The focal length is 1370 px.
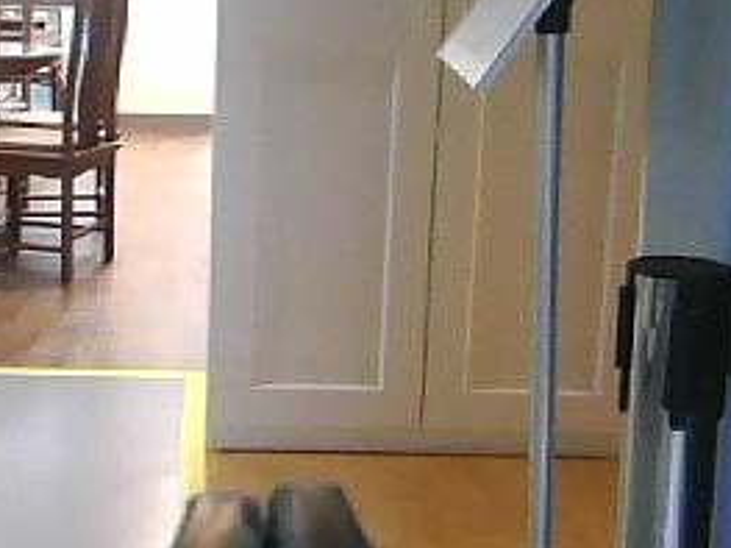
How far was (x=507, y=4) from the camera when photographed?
1.204 m

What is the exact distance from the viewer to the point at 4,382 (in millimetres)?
3335

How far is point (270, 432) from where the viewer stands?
10.668ft

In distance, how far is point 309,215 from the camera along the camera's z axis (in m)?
3.126

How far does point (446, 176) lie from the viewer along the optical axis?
10.150ft

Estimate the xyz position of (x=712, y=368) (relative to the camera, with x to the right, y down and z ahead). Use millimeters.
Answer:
(231, 63, 945)

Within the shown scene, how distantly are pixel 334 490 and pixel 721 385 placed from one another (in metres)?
0.852

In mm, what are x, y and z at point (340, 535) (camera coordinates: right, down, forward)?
(-2, 20, 106)

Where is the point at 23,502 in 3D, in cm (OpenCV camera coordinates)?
(-66.9, 44.6, 265.8)

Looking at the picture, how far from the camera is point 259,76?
3040mm

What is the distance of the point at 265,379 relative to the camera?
3225 millimetres

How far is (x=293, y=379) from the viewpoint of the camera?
10.567 ft

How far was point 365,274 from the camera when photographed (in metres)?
3.160
